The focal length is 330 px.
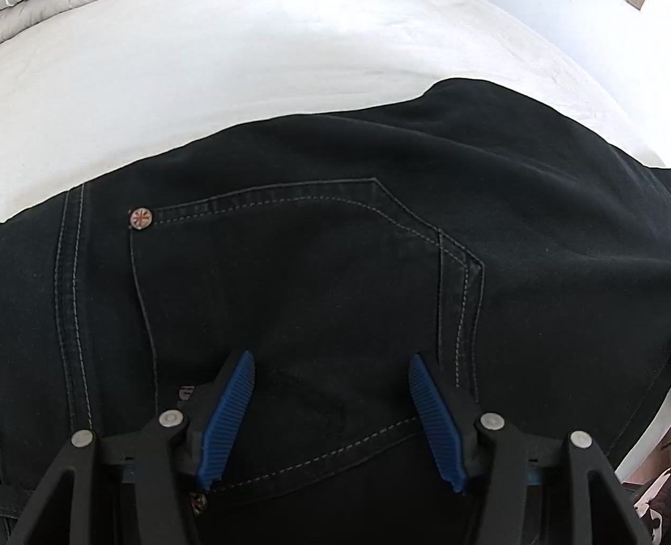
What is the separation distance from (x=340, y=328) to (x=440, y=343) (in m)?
0.045

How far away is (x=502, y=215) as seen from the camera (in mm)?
172

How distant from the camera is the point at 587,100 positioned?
0.346m

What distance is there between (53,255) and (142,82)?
0.665 feet

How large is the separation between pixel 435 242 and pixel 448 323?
0.040 metres

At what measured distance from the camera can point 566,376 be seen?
133 mm

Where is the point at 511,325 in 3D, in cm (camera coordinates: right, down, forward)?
(8.6, 2.6, 14.3)

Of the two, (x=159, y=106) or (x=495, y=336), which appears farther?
(x=159, y=106)

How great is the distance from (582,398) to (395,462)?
0.107 m

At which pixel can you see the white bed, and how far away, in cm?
[223, 59], 25.4 cm

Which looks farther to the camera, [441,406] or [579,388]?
[579,388]

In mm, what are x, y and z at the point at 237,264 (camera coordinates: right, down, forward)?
(-43, -4, 142)

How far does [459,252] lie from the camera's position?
154 millimetres

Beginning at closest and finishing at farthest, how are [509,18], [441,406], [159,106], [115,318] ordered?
1. [441,406]
2. [115,318]
3. [159,106]
4. [509,18]

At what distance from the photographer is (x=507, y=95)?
0.221m

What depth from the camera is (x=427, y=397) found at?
0.099m

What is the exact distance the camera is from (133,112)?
0.205 m

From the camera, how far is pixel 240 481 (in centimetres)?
10.5
